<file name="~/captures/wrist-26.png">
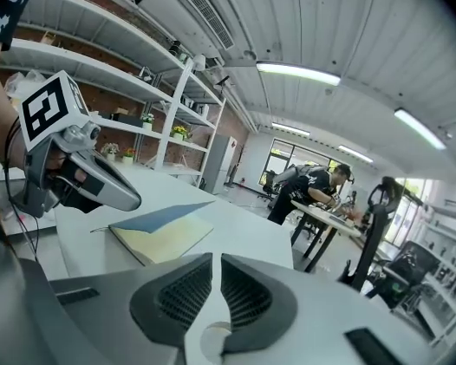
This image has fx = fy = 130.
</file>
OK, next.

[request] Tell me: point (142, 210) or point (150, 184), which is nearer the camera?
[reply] point (142, 210)
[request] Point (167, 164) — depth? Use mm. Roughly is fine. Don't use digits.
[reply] one thousand eight hundred ninety-four millimetres
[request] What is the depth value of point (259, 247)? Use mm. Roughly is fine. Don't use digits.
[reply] three hundred twenty-six millimetres
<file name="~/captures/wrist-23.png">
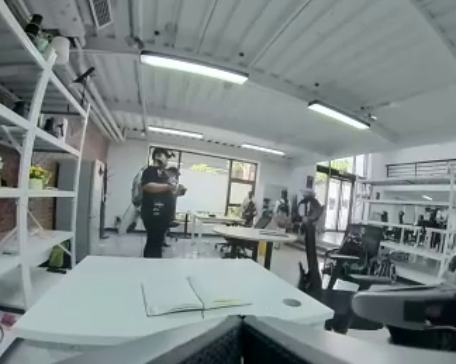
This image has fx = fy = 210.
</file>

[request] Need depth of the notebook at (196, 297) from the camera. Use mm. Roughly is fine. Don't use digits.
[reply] five hundred forty-two millimetres
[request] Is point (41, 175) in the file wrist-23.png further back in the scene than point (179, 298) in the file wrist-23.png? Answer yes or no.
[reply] yes
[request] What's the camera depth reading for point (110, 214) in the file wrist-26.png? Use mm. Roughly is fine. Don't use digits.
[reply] two hundred twenty-seven millimetres
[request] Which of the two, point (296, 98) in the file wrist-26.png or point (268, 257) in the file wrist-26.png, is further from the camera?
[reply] point (296, 98) in the file wrist-26.png
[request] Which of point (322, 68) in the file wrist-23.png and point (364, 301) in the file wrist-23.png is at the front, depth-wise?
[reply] point (364, 301) in the file wrist-23.png
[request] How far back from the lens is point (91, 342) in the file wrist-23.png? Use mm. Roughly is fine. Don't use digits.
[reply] three hundred millimetres
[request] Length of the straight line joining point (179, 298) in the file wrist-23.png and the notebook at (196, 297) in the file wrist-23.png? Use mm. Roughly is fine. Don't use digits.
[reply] forty-nine millimetres
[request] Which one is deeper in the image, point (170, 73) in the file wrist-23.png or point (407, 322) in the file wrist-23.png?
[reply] point (170, 73) in the file wrist-23.png
